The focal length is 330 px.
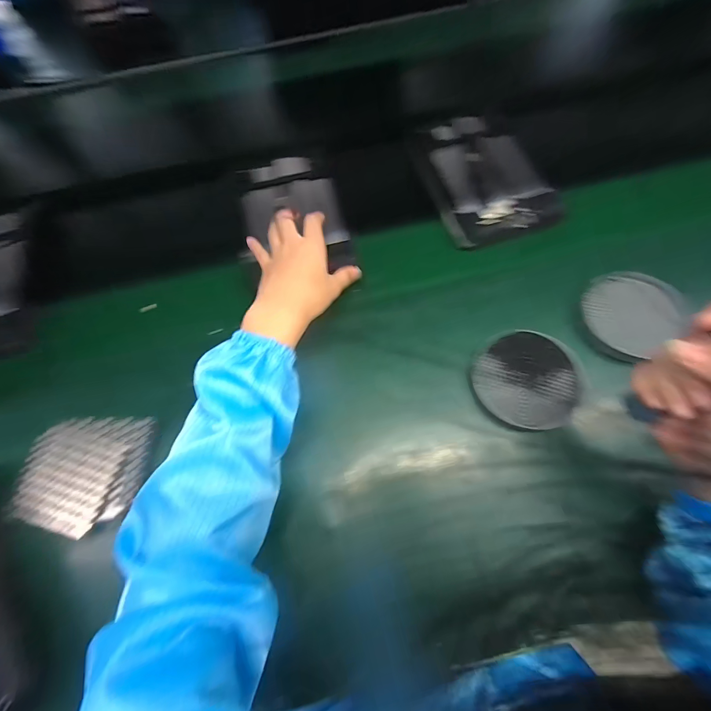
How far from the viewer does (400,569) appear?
1.239ft

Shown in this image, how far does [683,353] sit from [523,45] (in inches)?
73.13

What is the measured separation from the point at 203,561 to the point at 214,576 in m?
0.014

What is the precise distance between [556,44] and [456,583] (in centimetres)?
201.4

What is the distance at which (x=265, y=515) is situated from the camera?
28.0 cm

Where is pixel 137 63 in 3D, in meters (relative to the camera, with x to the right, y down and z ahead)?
(-0.490, -0.655, 0.736)

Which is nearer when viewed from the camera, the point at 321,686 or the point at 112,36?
the point at 321,686

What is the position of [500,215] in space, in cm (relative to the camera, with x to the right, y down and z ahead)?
(20.3, -19.6, 46.2)

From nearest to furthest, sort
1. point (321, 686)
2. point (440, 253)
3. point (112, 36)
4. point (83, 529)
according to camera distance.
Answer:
point (321, 686) → point (83, 529) → point (440, 253) → point (112, 36)

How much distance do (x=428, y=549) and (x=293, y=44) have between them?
1077mm

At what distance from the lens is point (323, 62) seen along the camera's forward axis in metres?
0.818

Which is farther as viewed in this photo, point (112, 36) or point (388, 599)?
point (112, 36)

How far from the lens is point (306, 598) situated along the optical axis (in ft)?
1.100

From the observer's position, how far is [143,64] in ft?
2.434

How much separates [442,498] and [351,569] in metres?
0.131

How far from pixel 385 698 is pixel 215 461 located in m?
0.298

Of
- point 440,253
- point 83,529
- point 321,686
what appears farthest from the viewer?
point 440,253

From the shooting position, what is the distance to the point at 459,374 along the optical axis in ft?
1.357

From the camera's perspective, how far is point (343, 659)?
0.326 m

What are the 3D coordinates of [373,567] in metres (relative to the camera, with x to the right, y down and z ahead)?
(0.021, 0.241, 0.373)

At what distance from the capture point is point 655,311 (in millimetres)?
391

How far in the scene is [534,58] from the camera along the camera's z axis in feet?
4.776
